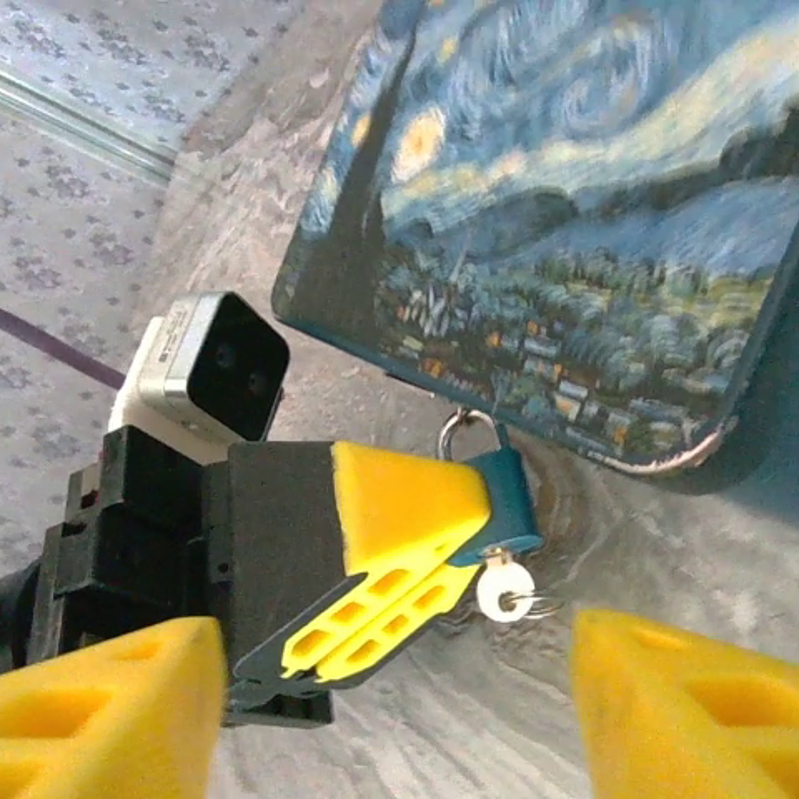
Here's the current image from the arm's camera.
Q: Which side of the image centre has room free of the painted tin at <605, 217>, left or right?
A: left
Q: To back away from the painted tin at <605, 217>, should the gripper move toward the left or right side of the image?
A: left
